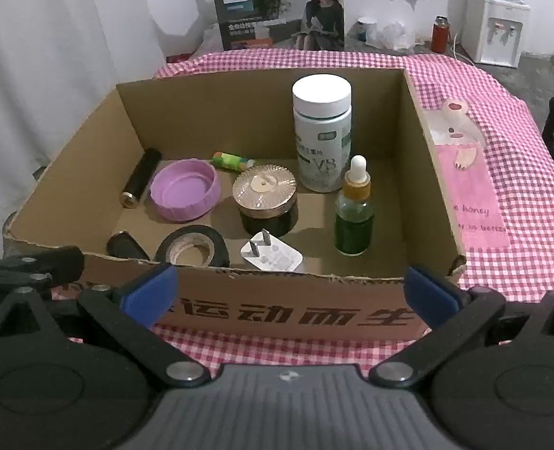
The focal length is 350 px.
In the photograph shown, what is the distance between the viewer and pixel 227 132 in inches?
15.25

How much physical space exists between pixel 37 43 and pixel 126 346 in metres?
1.292

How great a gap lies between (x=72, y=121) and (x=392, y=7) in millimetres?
1520

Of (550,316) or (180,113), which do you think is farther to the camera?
(180,113)

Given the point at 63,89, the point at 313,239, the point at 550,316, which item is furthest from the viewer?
the point at 63,89

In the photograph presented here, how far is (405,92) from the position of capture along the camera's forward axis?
0.311 metres

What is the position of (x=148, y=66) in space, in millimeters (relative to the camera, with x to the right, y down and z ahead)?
(-546, -650, 1315)

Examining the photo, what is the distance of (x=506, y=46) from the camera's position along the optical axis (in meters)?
1.252

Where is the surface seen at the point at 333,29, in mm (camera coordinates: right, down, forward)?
(192, -673, 1088)

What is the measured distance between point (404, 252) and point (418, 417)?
0.921 feet

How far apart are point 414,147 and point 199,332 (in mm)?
242

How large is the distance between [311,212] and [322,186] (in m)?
0.031

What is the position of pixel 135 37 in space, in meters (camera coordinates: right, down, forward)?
(-0.581, -0.742, 1.215)

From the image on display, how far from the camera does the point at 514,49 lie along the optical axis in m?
1.249

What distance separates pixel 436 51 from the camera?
4.779 feet

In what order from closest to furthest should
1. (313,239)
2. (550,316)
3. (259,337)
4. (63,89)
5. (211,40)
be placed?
(550,316)
(259,337)
(313,239)
(63,89)
(211,40)

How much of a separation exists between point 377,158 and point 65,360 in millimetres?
381

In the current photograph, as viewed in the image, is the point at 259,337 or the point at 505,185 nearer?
the point at 259,337

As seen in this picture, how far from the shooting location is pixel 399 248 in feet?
1.038

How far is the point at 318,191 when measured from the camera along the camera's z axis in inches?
14.61

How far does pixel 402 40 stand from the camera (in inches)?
57.90

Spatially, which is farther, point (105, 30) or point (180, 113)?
point (105, 30)

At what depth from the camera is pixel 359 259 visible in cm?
31.7
